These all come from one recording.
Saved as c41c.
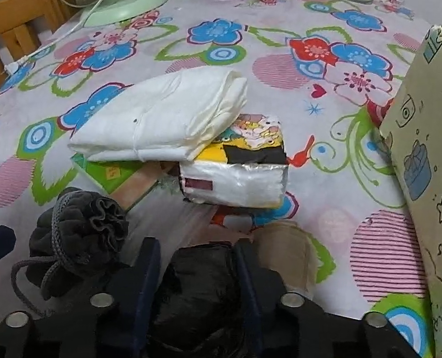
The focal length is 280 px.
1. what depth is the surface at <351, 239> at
approx. 148 millimeters
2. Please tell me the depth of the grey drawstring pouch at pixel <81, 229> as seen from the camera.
approx. 116 millimeters
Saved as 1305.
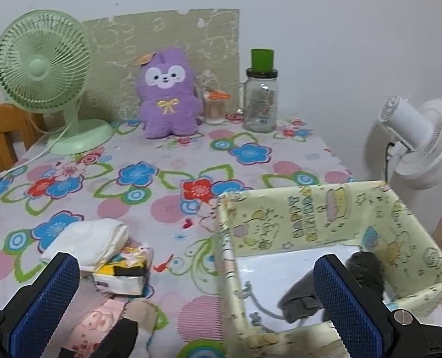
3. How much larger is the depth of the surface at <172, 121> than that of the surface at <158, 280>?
approx. 307 millimeters
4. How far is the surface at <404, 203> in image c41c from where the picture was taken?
approx. 157 millimeters
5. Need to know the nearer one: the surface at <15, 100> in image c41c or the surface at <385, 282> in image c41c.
the surface at <385, 282> in image c41c
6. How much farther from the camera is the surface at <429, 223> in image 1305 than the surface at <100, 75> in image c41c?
874 millimeters
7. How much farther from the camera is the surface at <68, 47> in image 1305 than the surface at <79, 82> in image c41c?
152 millimeters
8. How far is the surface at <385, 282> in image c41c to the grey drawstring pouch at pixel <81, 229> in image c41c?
approx. 159 millimeters
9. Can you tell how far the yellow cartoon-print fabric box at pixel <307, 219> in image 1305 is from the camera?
approx. 297 millimeters
